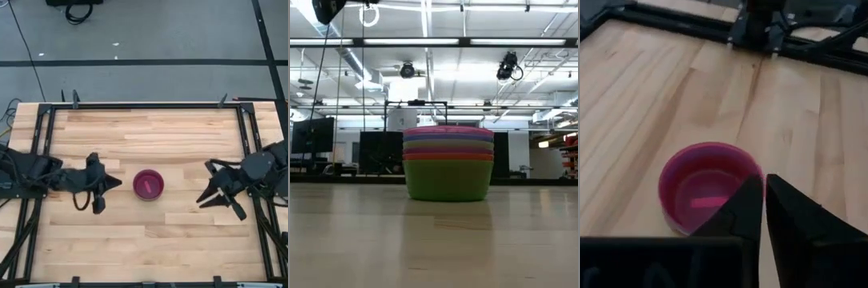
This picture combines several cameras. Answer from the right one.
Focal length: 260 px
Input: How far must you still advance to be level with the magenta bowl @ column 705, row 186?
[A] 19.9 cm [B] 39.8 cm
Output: A
